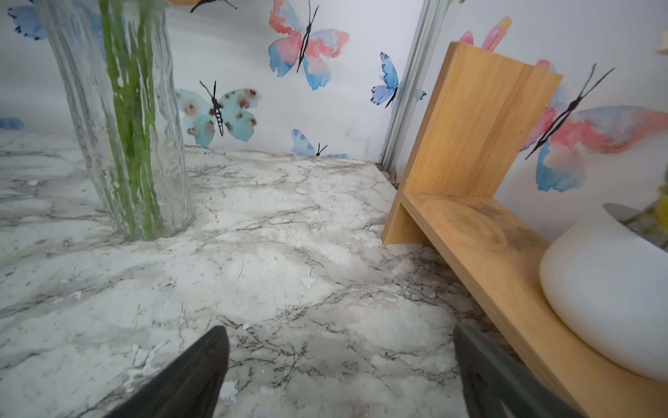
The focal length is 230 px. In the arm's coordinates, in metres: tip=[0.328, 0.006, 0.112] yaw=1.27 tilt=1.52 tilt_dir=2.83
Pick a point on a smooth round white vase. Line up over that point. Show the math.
Smooth round white vase: pixel (596, 282)
Going straight down, the gripper lands: below the picture
Offset right in the picture: about 0.164 m
Offset up in the picture: about 0.048 m
Picture right, in the arm's axes = (cos(yaw), sin(yaw)) = (cos(1.27), sin(1.27)) = (0.296, 0.955)
Picture up, in the arm's axes = (-sin(yaw), cos(yaw)) = (-0.955, 0.296)
Move = offset right * picture right + offset up * picture up = 0.164 * (0.296, 0.955) + 0.048 * (-0.955, 0.296) = (0.003, 0.171) m
New position = tip + move = (0.328, 0.006) + (0.003, 0.171) = (0.331, 0.177) m
Distance to move = sqrt(0.003^2 + 0.171^2) = 0.171 m
Lined up to begin with (within 0.02 m)? 0.171 >= 0.02, so no
